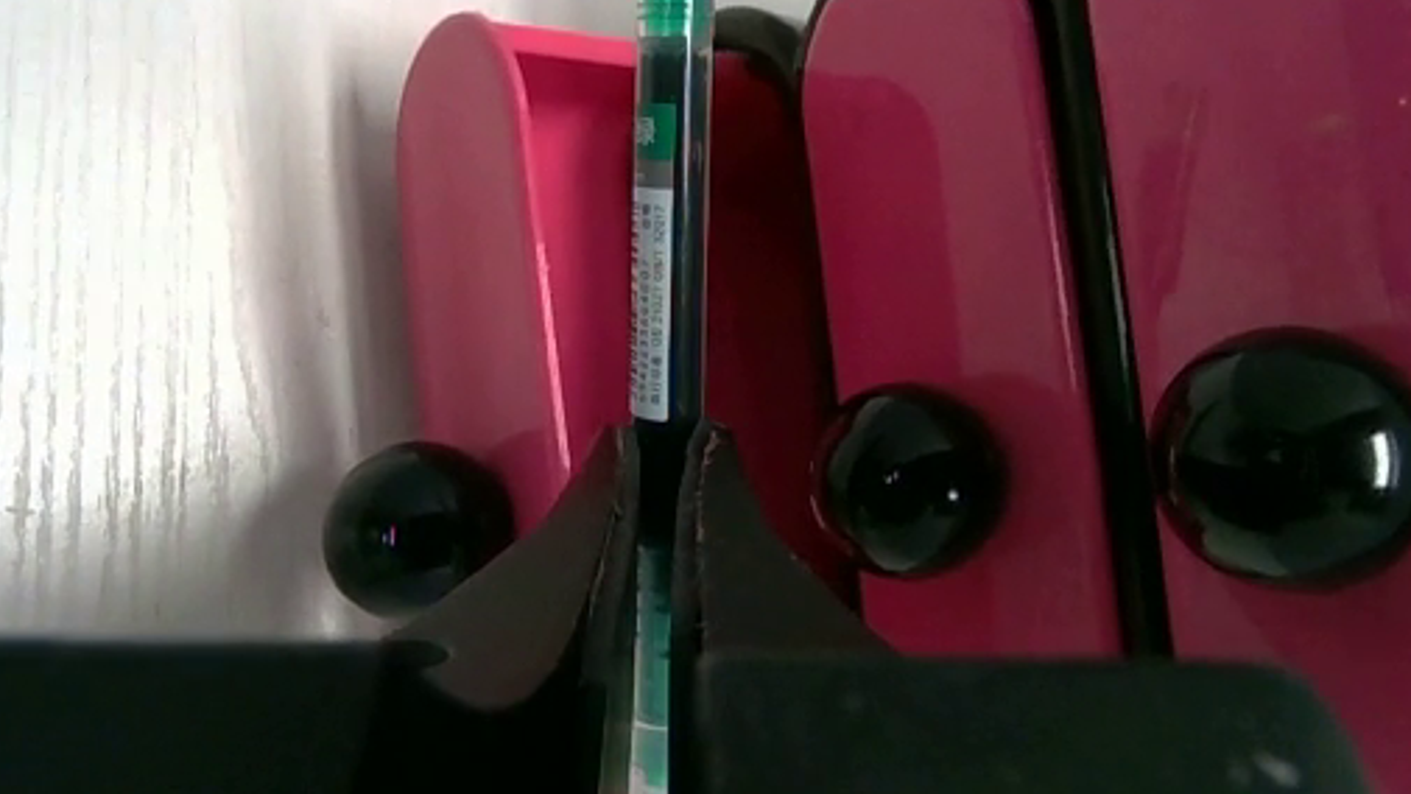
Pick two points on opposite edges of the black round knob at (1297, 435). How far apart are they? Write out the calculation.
True size ≈ 2.8 cm
Edges: (1297, 334), (1297, 582)
Apparent size = 582 − 334 = 248 px
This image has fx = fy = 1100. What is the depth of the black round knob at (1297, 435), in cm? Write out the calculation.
Distance = focal length × true size / apparent size = 1100 × 2.8 / 248 = 12.4 cm
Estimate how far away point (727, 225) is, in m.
0.225
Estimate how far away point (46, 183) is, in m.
0.184
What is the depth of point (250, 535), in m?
0.196
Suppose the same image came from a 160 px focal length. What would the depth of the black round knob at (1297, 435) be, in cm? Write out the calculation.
Distance = focal length × true size / apparent size = 160 × 2.8 / 248 = 1.8 cm
